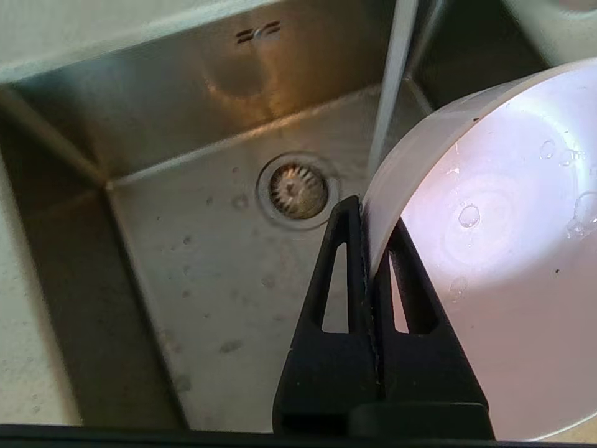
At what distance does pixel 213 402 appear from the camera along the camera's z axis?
18.93 inches

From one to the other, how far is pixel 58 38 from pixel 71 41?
0.011 meters

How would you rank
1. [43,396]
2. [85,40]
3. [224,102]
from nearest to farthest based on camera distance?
1. [43,396]
2. [85,40]
3. [224,102]

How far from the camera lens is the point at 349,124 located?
0.587m

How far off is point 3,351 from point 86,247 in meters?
0.149

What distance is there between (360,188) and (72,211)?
1.154 feet

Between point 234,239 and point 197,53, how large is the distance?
230 mm

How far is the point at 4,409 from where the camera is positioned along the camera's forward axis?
0.887 ft

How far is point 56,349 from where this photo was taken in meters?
0.290

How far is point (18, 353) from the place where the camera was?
28.1 cm

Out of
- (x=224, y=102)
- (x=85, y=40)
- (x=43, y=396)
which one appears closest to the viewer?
(x=43, y=396)

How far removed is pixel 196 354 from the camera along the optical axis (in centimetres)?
49.5

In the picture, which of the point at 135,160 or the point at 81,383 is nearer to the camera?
the point at 81,383

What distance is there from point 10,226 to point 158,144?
0.234 metres

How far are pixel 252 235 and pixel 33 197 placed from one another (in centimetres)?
25.2

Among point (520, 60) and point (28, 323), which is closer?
point (28, 323)

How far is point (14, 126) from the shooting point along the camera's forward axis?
368mm

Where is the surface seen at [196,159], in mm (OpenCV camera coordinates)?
(-140, -88, 561)

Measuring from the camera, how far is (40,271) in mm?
313

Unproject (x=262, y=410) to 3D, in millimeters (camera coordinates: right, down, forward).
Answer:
(-43, 224, 480)

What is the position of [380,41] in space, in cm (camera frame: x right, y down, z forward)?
(10.7, -23.8, 51.8)

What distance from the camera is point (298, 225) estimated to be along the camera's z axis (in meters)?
0.545

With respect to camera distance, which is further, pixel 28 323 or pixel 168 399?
pixel 168 399
